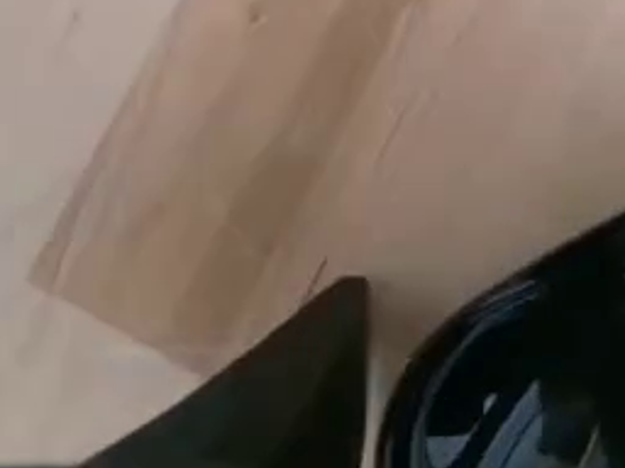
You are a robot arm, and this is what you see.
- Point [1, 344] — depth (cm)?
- Approximately 11.7 centimetres
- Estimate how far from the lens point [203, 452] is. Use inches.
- Approximately 2.5 inches
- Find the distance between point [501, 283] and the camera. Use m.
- Approximately 0.106 metres
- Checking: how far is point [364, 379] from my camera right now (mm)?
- Approximately 97 millimetres
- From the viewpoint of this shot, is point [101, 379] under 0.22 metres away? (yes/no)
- Yes
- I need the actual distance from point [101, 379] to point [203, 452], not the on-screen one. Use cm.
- Approximately 5.6 centimetres
